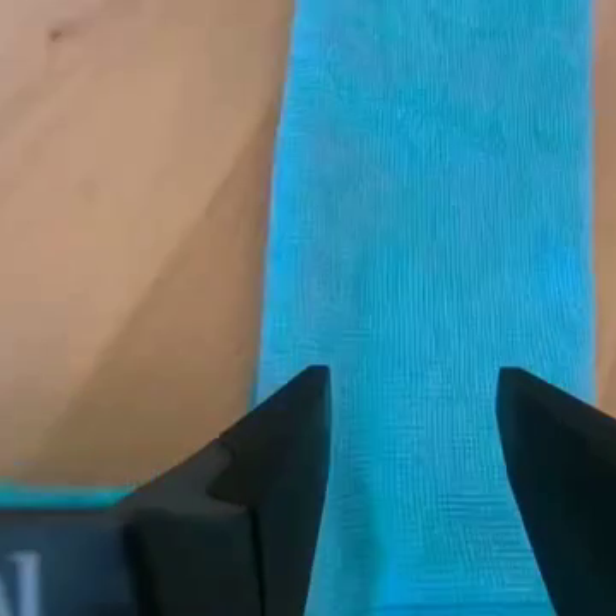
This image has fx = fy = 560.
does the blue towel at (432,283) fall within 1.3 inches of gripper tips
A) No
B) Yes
A
